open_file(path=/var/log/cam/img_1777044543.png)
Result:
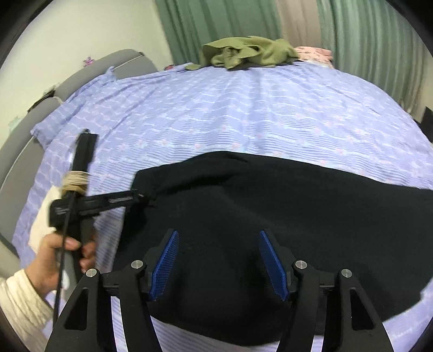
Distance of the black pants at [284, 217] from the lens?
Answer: 19.4 cm
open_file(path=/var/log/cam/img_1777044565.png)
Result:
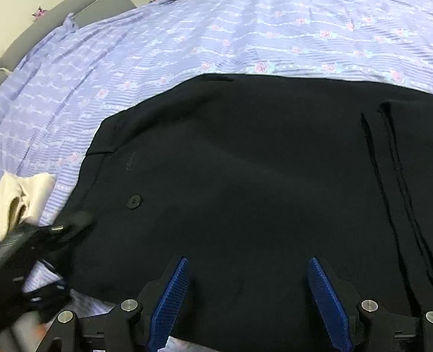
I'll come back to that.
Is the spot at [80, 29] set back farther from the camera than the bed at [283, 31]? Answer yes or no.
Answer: yes
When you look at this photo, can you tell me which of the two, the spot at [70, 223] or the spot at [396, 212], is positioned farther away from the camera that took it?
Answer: the spot at [70, 223]
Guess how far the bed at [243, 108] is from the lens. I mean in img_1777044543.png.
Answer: 40.4 cm
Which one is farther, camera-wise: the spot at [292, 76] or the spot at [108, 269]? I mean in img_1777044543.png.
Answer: the spot at [292, 76]
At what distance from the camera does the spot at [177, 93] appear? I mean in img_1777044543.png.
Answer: 61.4 cm
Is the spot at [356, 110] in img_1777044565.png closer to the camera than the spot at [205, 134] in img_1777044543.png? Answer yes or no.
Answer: yes
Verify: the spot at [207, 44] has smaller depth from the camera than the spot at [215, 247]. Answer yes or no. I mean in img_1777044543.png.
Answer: no
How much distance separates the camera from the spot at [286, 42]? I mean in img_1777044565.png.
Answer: 30.5 cm
